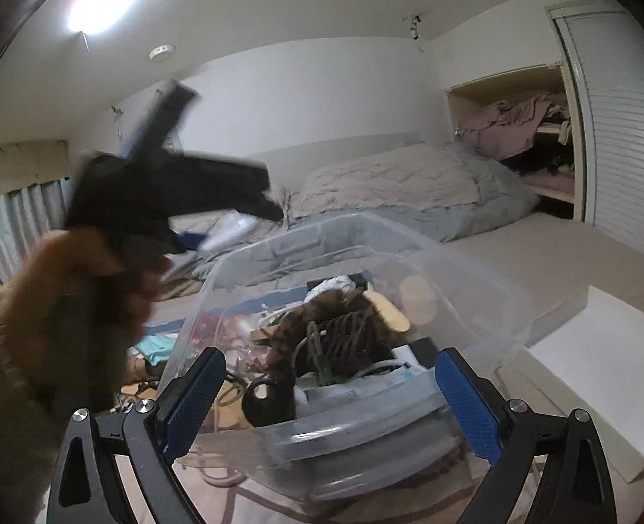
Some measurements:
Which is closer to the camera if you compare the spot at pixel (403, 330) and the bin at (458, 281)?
Pretty sure it's the bin at (458, 281).

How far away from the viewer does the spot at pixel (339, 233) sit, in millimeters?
458 mm or so.

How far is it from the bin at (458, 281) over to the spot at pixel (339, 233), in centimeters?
About 27.3 cm apart.

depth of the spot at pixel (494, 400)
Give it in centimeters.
6.7 cm.

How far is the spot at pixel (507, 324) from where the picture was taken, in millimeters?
Looks like 126 mm.

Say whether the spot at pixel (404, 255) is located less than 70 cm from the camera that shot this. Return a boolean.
True

